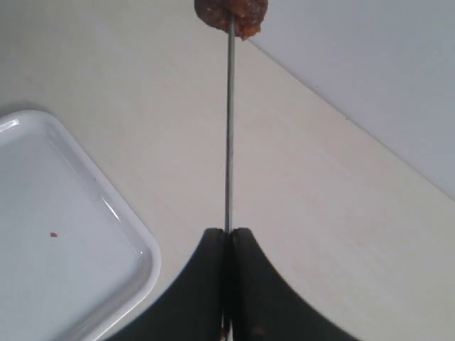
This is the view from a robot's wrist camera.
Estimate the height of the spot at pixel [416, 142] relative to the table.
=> about 2.9 cm
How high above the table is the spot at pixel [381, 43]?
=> about 9.1 cm
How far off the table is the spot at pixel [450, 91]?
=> about 9.2 cm
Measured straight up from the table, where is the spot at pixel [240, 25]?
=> about 20.9 cm
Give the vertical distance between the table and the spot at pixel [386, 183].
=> about 0.0 cm
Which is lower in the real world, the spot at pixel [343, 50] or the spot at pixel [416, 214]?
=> the spot at pixel [416, 214]
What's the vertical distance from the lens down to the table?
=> about 27.8 cm
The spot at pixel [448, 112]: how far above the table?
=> about 7.5 cm
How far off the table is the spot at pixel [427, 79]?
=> about 8.9 cm
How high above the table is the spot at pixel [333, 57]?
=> about 4.9 cm
